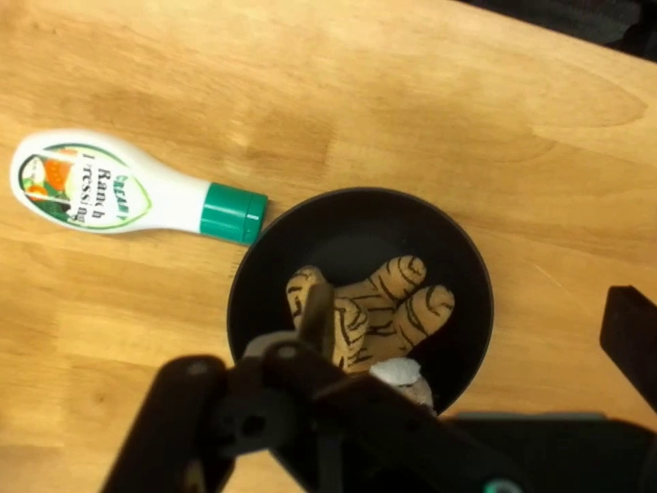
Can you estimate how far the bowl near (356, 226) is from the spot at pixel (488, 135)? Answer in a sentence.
A string stretched from the spot at pixel (488, 135) to the bowl near (356, 226) would measure 4.6 in.
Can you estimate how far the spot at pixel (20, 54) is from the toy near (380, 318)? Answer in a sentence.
A string stretched from the toy near (380, 318) to the spot at pixel (20, 54) would measure 11.3 in.
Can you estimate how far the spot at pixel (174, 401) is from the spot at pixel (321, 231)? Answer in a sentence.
A string stretched from the spot at pixel (321, 231) to the spot at pixel (174, 401) would measure 10.1 in.
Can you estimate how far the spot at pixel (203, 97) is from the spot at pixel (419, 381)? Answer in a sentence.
A string stretched from the spot at pixel (419, 381) to the spot at pixel (203, 97) would measure 9.2 in.
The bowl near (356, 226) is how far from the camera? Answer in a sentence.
Measured from the camera, the bowl near (356, 226) is 14.2 in away.
